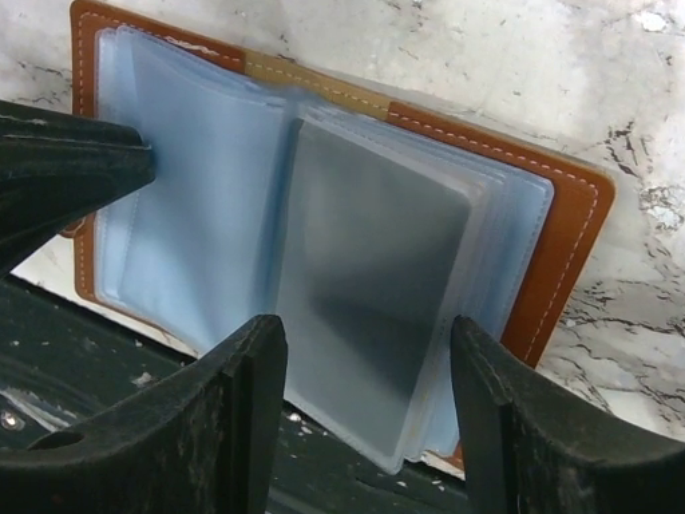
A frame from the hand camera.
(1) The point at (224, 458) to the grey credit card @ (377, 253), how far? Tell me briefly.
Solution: Straight line: 8 cm.
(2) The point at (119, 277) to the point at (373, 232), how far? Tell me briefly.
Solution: Straight line: 10 cm.
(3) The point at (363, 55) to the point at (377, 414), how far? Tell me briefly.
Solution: Straight line: 11 cm.
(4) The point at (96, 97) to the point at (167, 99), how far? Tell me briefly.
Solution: Straight line: 3 cm.
